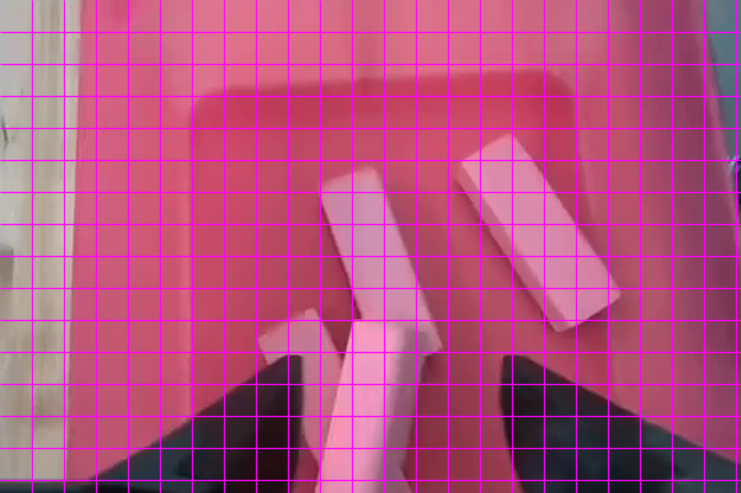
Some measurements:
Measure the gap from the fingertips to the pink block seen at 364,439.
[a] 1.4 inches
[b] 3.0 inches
[b] 3.0 inches
